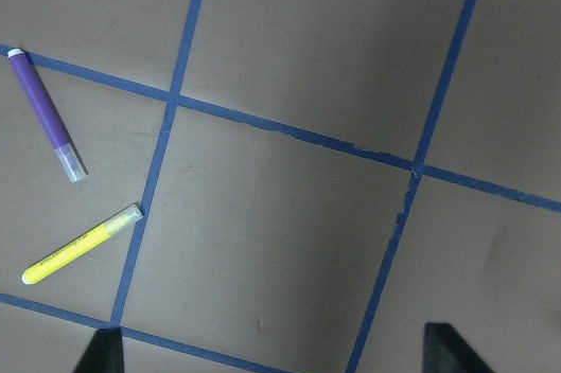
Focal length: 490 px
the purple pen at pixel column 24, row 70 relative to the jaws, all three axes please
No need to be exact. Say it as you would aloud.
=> left: twenty centimetres / up: eleven centimetres / forward: thirty centimetres
